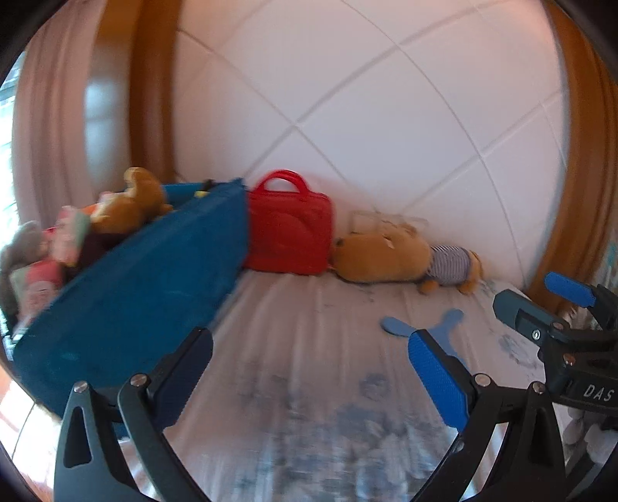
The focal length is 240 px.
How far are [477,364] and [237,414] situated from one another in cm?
51.3

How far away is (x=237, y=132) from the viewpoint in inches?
24.48

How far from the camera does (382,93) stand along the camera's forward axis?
51.9 cm

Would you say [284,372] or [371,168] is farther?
[371,168]

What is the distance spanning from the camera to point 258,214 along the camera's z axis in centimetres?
59.0

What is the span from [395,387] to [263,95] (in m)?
0.80

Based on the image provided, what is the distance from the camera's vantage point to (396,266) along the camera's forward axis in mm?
613

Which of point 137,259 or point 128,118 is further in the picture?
point 128,118

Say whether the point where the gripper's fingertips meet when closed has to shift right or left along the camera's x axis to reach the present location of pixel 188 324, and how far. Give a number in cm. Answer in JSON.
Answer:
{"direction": "left", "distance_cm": 19.2}

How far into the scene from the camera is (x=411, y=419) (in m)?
0.32

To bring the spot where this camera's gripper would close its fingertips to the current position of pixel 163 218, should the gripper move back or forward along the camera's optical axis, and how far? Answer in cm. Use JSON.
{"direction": "forward", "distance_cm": 16.2}

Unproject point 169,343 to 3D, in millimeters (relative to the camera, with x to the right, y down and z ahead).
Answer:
(-201, 119, 290)

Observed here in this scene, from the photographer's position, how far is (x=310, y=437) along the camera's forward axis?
0.31 m

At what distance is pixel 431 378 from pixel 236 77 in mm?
791

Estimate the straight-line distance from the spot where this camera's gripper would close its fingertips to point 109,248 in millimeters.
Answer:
283

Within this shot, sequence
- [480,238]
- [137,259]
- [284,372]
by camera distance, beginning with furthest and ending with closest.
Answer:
1. [480,238]
2. [284,372]
3. [137,259]

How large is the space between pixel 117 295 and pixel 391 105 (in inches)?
28.88

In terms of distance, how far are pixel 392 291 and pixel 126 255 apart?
2.049ft

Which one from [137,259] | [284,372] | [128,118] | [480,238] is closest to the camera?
[137,259]

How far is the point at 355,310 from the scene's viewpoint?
0.58 m

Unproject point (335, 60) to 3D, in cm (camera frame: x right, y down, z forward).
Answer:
(7.8, -56.3, 48.1)

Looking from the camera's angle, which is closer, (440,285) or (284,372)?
(284,372)

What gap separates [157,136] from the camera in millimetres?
554

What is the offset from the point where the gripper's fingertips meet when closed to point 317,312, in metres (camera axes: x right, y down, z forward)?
(0.025, 0.090, 0.438)

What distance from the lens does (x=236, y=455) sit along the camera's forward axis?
0.27 metres

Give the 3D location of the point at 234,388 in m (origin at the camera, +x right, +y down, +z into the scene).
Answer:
(-0.136, 0.236, 0.382)
